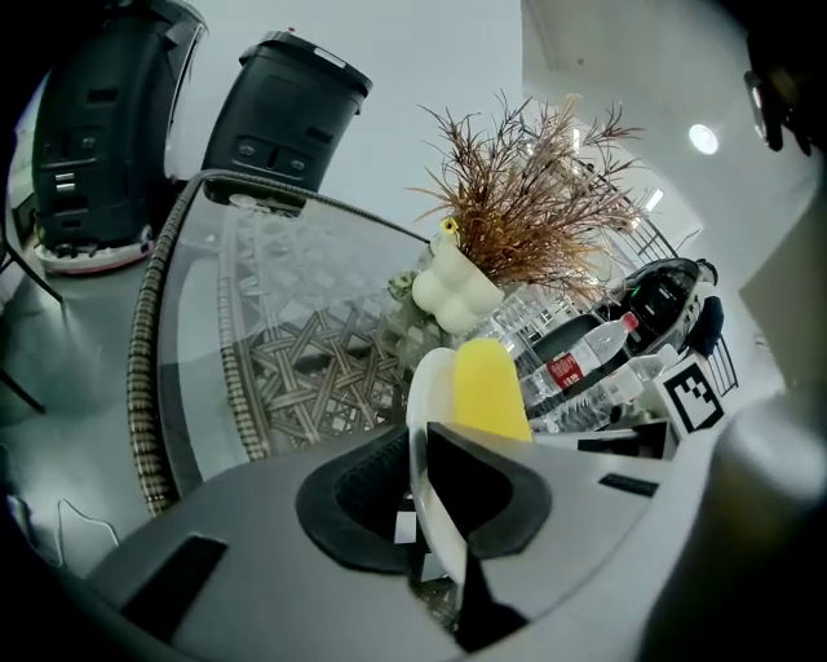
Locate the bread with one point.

The camera can't see the bread from here.

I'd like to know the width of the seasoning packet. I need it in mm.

I don't see a seasoning packet.

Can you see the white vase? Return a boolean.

True

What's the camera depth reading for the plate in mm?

Approximately 126 millimeters

